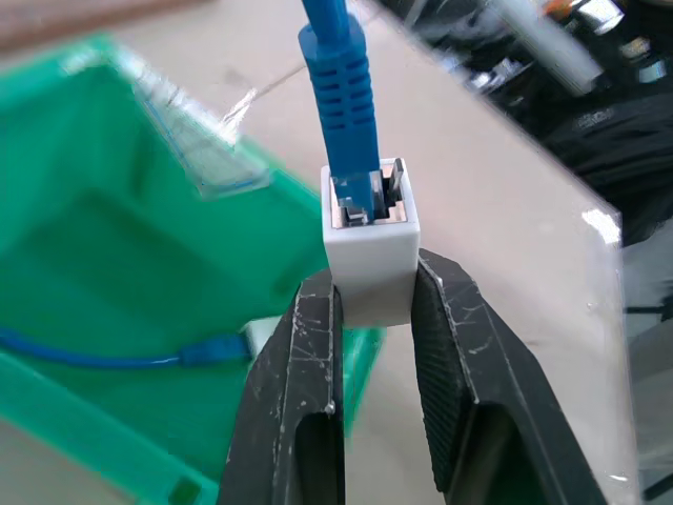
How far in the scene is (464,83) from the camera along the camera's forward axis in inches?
19.76

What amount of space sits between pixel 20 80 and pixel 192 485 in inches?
5.54

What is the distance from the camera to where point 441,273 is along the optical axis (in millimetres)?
82

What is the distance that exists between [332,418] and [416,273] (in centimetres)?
3.6

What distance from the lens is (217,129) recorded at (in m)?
0.164

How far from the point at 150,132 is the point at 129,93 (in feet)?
0.054

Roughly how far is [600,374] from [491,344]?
33.1 centimetres

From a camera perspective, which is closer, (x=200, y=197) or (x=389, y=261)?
(x=389, y=261)

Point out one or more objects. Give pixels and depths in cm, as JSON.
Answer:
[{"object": "white coupler", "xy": [367, 259], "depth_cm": 7.8}]

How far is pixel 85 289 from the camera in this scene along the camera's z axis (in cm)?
17.8

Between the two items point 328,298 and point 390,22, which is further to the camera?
point 390,22

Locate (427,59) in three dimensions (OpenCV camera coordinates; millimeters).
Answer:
(108, -231, 490)

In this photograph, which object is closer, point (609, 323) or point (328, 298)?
point (328, 298)

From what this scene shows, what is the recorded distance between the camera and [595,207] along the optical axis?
0.492m

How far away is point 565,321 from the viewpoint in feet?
1.108

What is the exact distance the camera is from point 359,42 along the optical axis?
0.209ft

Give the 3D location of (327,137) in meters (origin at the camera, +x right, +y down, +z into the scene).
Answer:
(-0.002, -0.020, 0.071)

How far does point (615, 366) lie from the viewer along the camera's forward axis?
33.9 centimetres
